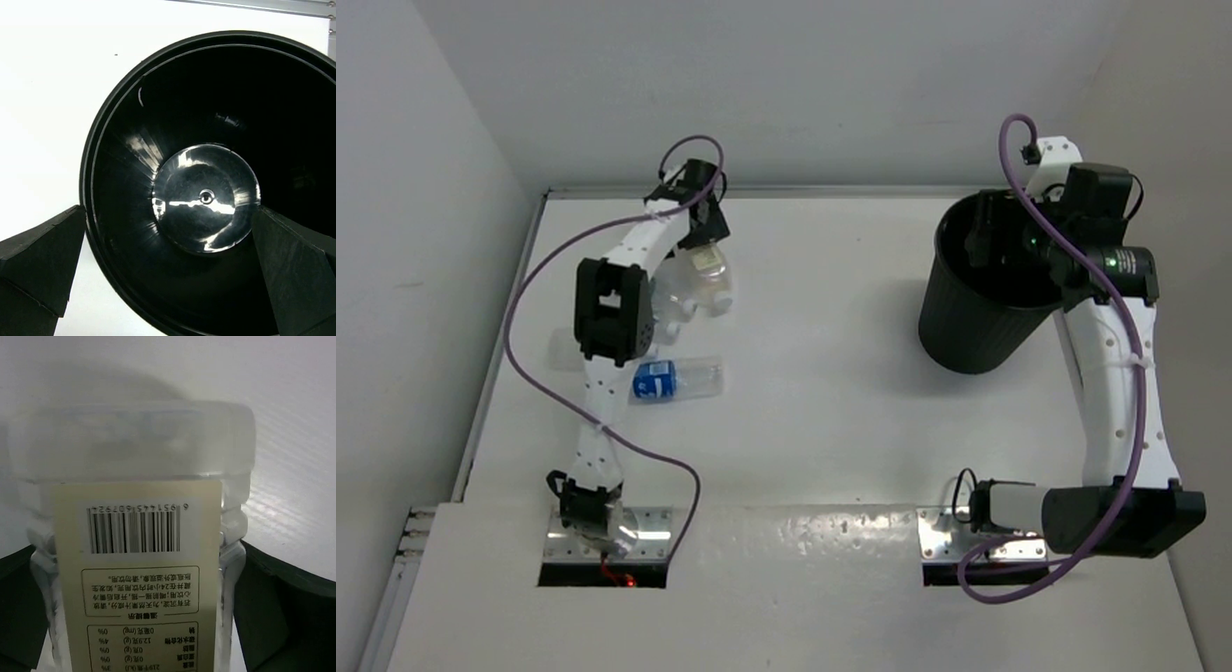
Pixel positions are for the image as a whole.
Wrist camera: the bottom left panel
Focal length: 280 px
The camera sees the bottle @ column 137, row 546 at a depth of 82 mm.
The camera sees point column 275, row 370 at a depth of 151 mm.
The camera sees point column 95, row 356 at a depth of 143 mm.
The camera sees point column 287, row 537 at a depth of 175 mm.
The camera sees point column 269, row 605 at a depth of 86 mm.
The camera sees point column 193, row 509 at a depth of 81 mm.
